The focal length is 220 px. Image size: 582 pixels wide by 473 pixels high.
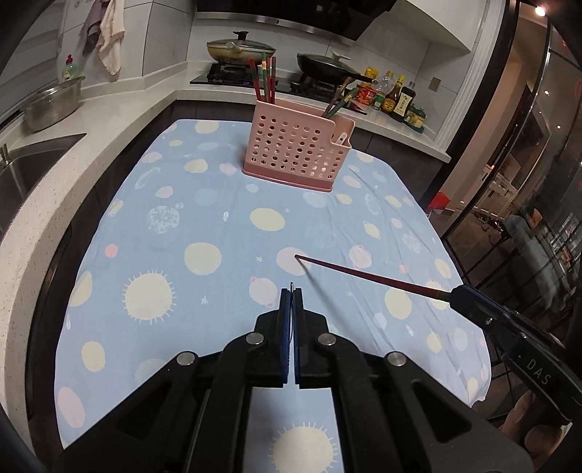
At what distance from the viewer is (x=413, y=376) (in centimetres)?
5.4

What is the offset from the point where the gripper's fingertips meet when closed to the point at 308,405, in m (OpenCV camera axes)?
(0.017, 0.138, 0.049)

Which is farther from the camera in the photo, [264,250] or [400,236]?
[400,236]

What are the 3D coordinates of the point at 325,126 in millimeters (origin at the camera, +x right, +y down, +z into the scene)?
(56, -182, 338)

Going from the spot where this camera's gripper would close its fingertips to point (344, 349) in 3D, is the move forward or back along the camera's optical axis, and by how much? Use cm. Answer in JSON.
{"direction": "back", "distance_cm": 5.9}

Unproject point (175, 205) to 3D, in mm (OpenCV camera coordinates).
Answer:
(-177, -47, 307)

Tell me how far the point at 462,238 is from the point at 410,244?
2.518 metres

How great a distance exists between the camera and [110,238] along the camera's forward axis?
0.233 m

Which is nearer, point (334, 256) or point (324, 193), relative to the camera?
point (334, 256)

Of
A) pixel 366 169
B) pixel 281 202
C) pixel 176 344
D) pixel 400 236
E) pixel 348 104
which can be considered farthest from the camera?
pixel 348 104

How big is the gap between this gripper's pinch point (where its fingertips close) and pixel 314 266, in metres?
0.177

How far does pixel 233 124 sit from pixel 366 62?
1.116 m

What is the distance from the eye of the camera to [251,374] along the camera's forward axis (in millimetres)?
65

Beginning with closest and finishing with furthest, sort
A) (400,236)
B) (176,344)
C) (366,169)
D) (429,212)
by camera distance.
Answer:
(176,344), (400,236), (366,169), (429,212)

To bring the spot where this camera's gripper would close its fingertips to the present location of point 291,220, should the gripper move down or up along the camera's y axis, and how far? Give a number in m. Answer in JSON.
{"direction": "up", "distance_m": 0.060}

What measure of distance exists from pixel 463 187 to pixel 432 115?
142.5 cm

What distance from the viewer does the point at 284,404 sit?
0.176m

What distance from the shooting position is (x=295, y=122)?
33.3cm

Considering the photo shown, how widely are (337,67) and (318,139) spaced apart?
0.697 metres

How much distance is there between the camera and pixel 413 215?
48.5 cm

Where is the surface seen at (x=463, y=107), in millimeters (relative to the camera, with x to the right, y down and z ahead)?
(915, -684, 769)

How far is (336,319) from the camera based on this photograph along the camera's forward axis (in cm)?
25.8

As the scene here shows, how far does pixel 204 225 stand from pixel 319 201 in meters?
0.212

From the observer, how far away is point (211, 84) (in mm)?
666

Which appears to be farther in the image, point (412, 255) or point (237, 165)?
point (237, 165)

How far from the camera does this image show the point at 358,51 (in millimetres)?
961

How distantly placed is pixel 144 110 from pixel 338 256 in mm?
572
